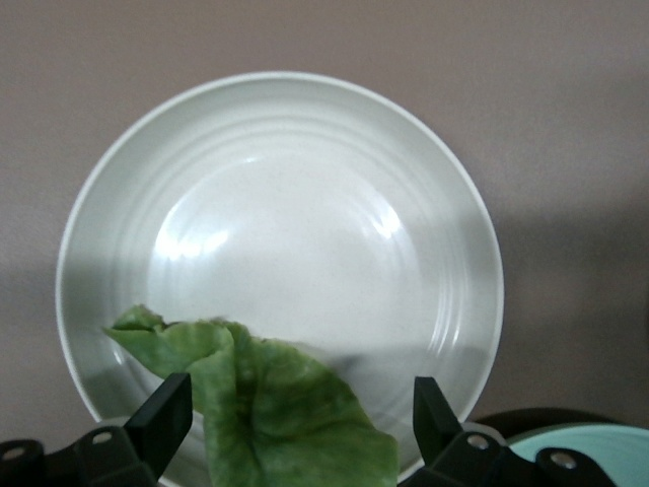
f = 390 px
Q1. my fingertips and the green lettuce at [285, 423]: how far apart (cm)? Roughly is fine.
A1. 3 cm in a straight line.

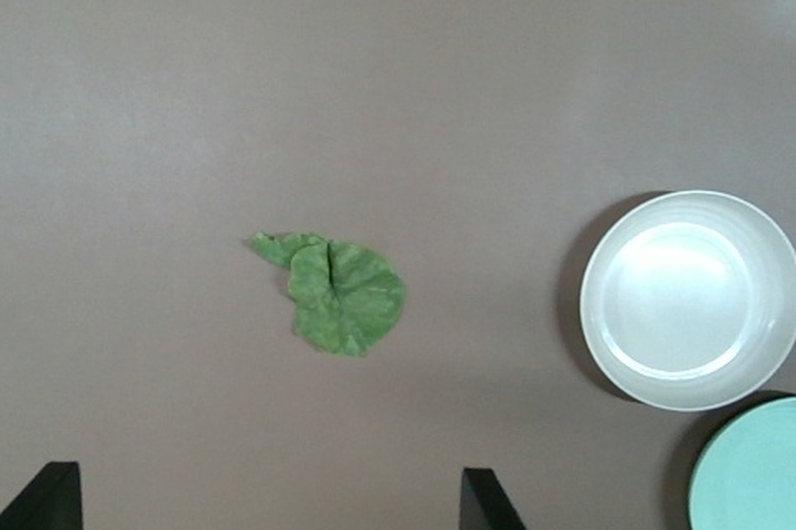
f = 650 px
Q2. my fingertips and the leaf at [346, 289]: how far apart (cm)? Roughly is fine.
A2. 42 cm in a straight line.

